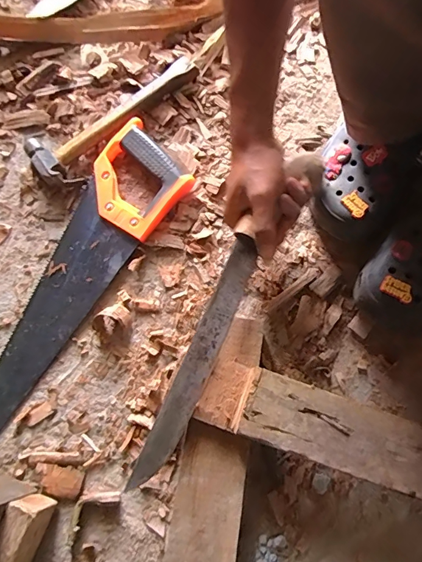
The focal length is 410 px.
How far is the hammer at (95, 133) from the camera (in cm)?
54.7
